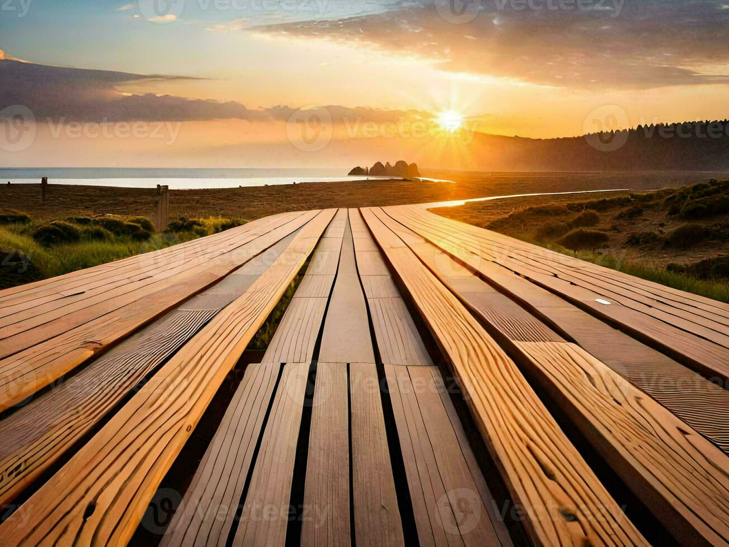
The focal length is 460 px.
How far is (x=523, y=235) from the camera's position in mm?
7784

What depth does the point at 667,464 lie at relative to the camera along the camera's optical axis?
1.21m

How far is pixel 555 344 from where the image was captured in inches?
79.9

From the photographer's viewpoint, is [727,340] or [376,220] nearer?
[727,340]

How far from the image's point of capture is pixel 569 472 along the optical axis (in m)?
1.16

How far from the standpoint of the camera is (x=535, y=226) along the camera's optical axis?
9.12 m

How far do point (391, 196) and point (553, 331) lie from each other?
1482 cm

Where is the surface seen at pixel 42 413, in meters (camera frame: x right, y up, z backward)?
(-0.97, -0.42, -1.36)

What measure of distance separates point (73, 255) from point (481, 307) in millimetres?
4192

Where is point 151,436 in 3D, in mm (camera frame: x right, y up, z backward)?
(-572, -438, -1224)

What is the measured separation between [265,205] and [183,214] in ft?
9.64

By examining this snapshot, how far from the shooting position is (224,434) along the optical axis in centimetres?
132

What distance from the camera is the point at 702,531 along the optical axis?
987 millimetres

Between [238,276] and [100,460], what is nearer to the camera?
[100,460]

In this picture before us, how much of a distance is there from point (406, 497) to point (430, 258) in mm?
3022

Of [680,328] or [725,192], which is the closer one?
[680,328]

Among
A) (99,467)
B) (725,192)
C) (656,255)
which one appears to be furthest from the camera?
(725,192)

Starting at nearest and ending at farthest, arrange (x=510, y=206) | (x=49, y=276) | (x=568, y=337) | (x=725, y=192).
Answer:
(x=568, y=337) < (x=49, y=276) < (x=725, y=192) < (x=510, y=206)

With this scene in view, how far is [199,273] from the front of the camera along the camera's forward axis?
337cm

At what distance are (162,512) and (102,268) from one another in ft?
9.76

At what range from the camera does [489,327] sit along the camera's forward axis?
2244 mm

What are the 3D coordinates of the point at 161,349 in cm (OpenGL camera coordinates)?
(-84, -31, -189)

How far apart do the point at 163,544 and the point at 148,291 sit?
6.98 feet
